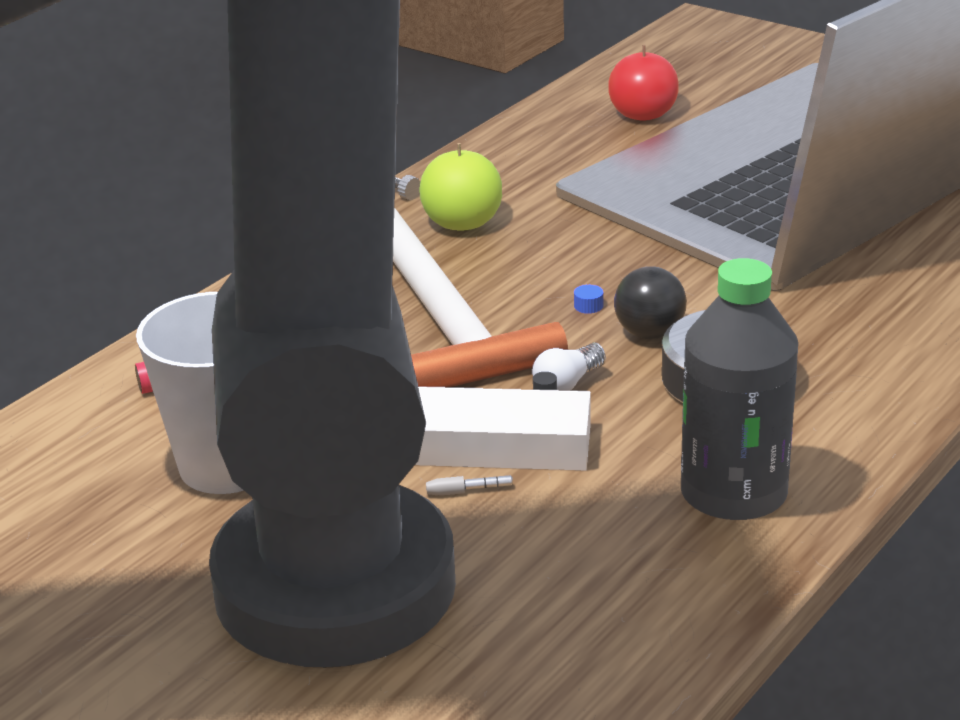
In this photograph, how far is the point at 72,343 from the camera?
253.8 cm

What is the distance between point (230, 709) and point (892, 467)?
0.435m

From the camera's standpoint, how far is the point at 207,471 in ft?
3.585

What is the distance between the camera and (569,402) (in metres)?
1.127

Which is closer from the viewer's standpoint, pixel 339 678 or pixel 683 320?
pixel 339 678

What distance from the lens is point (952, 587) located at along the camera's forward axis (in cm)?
201.9

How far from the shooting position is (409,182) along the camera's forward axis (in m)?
1.422

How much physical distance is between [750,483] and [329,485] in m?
0.273

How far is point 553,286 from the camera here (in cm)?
130.7

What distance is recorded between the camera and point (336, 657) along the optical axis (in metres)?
0.957

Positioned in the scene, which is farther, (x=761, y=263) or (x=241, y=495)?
(x=241, y=495)

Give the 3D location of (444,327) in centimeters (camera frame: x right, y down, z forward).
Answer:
(-2.5, -2.2, 123.5)

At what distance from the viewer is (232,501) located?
109.7 cm

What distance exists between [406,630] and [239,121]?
29.6cm

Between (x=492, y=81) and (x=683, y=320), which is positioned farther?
(x=492, y=81)

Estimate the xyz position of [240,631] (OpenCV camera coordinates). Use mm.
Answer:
(-130, 148, 972)

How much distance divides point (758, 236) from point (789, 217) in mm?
89
